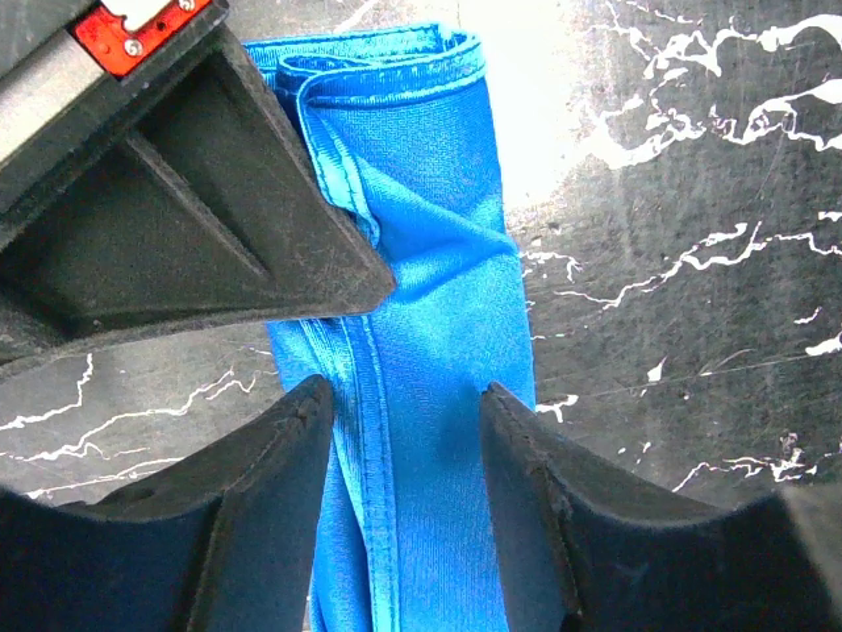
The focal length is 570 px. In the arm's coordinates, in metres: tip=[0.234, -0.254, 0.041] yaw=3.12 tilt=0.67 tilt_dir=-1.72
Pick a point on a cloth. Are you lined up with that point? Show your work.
Cloth: pixel (382, 91)
Where the gripper would land if lowered vertically: (400, 378)
Error right in the image ≈ -0.005 m
Error up in the image ≈ 0.073 m
Image right, in the arm's axes = (cos(yaw), sin(yaw)) = (cos(3.12), sin(3.12)) = (-1.000, 0.022)
Image up, in the arm's axes = (-sin(yaw), cos(yaw)) = (-0.022, -1.000)
Move = error right × image right + error up × image up = -0.005 × (-1.000, 0.022) + 0.073 × (-0.022, -1.000) = (0.003, -0.073) m
Target = tip + move = (0.234, -0.254) + (0.003, -0.073) = (0.237, -0.327) m
Distance to move = √(0.003² + (-0.073)²) = 0.073 m
Lined up (within 0.02 m)? 0.073 ≥ 0.02, so no
